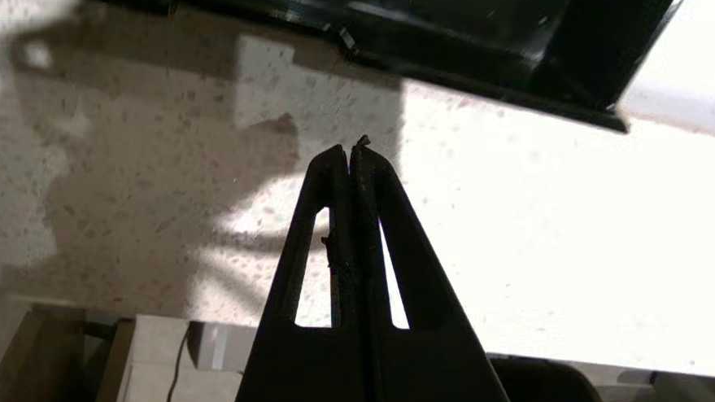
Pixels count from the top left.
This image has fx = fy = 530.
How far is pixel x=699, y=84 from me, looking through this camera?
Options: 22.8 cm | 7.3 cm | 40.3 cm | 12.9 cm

22.8 cm

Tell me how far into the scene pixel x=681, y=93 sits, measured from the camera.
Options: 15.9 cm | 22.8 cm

22.8 cm

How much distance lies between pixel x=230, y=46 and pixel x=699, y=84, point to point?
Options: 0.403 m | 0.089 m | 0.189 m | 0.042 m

0.189 m

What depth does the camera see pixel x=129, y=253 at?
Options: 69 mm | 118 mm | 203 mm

203 mm

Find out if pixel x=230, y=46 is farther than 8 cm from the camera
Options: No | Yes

Yes

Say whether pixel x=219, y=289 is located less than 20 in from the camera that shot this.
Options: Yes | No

Yes

